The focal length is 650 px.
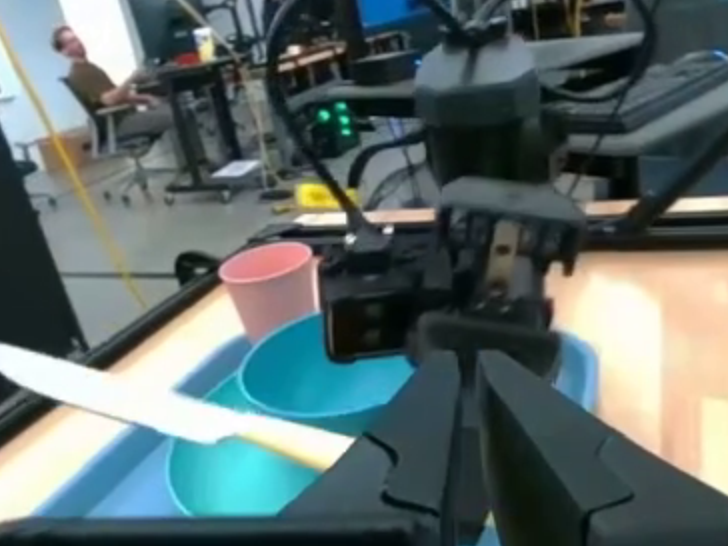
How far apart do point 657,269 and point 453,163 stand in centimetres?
45.4

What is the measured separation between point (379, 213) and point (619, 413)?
602 mm

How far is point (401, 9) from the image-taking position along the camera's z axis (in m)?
1.334

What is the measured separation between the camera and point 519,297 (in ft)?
0.899

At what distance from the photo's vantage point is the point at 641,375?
52.1 cm

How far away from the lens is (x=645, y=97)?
1.031m

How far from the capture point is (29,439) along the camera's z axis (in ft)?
2.022

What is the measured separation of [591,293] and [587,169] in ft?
1.121

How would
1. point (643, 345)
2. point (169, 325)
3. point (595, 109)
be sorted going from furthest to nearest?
point (595, 109), point (169, 325), point (643, 345)

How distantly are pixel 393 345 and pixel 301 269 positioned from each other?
0.842 ft

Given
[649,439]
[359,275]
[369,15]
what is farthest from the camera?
[369,15]

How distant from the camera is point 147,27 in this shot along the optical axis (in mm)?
4544

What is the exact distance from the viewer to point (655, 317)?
23.66 inches

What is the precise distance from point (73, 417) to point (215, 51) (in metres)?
4.549

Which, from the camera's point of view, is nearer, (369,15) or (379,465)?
(379,465)

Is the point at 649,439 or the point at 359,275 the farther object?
the point at 649,439

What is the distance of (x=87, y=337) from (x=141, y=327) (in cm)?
260.6

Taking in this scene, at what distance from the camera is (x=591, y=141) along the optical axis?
93.4 cm

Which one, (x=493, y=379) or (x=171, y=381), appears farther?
(x=171, y=381)

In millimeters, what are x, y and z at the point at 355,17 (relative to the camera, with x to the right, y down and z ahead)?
(-17, -519, 1301)

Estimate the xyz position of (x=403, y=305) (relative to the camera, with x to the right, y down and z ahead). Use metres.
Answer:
(0.019, 0.016, 0.317)

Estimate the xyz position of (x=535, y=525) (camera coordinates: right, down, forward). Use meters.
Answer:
(0.020, 0.029, 0.074)

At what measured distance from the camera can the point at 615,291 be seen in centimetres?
66.3
